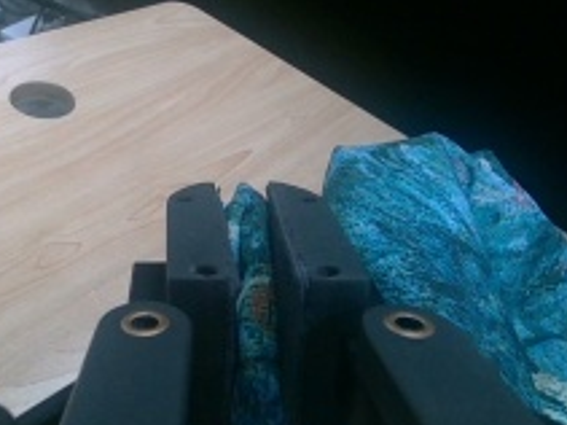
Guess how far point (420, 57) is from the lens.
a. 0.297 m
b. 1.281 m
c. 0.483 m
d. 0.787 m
d

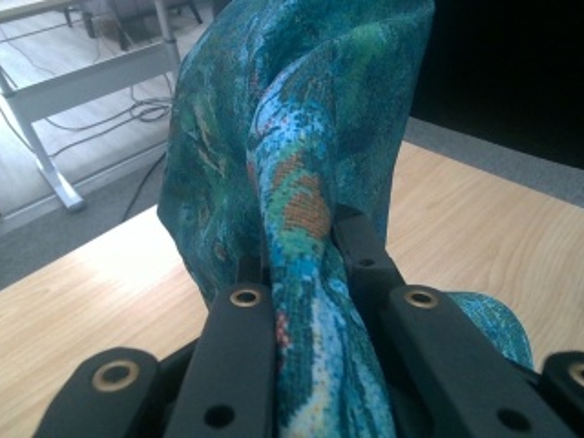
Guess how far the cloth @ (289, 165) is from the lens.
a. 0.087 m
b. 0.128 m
a

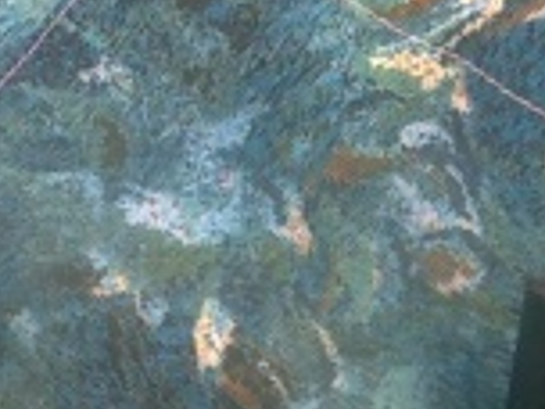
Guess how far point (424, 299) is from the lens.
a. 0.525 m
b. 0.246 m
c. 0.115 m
c

